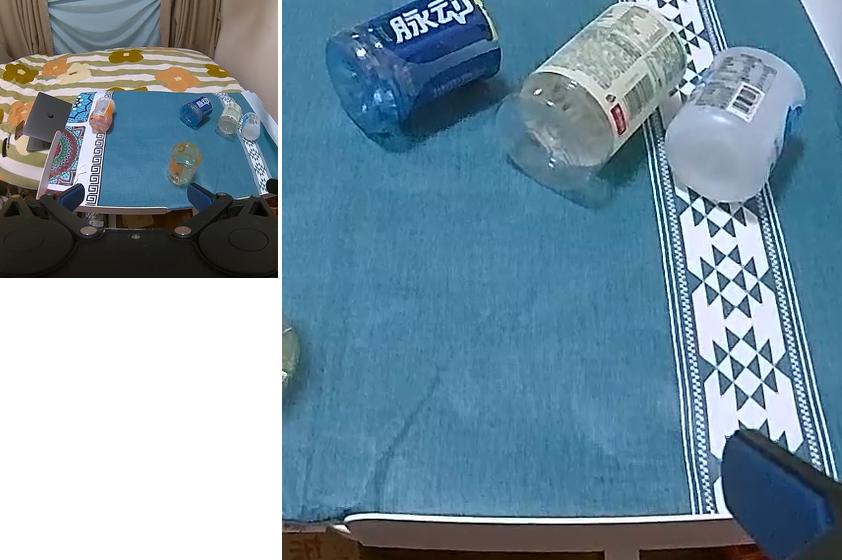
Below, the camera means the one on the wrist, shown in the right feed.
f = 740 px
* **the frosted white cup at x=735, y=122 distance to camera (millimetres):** 350
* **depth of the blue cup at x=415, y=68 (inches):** 15.3
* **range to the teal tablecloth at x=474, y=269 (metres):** 0.374
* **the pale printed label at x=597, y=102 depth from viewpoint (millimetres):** 361
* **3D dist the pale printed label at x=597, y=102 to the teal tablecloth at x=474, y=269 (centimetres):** 10.5
